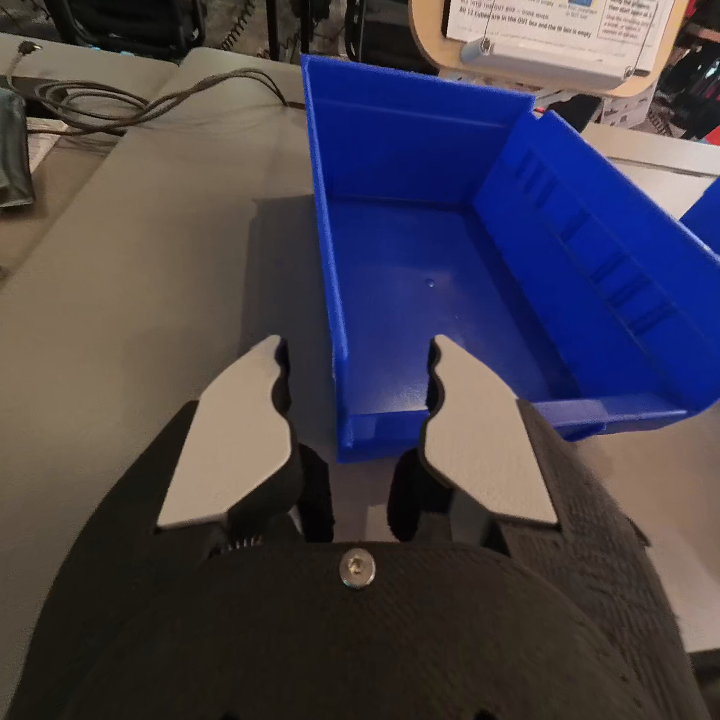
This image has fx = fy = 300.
Question: For this image, is the camera closer to the spot at (x=17, y=474) or not, when compared with the spot at (x=492, y=372)?
Answer: No.

Question: Between the spot at (x=548, y=142) and the spot at (x=33, y=348), which is at greater depth?
Answer: Of the pair the spot at (x=548, y=142) and the spot at (x=33, y=348), the one farther out is the spot at (x=548, y=142).

Question: Compared with the spot at (x=690, y=39), is the spot at (x=716, y=495) closer to the camera?
Answer: Yes.

Question: How far off is the spot at (x=27, y=551) from whoever took this picture?
Answer: From where the picture was taken, the spot at (x=27, y=551) is about 13.2 cm away.

Question: Taking depth into account, what's the distance between the spot at (x=17, y=474) and the spot at (x=33, y=348)?
Answer: Going straight from the spot at (x=17, y=474) to the spot at (x=33, y=348) covers 7.7 cm.

Question: How distant is the spot at (x=548, y=142) from the spot at (x=716, y=495)?
Answer: The distance separating the spot at (x=716, y=495) and the spot at (x=548, y=142) is roughly 29.2 cm.

Question: Could you tell me how far apart the spot at (x=690, y=39) and the spot at (x=27, y=551) really are?
Answer: The 3D distance between the spot at (x=690, y=39) and the spot at (x=27, y=551) comes to 327.9 cm.

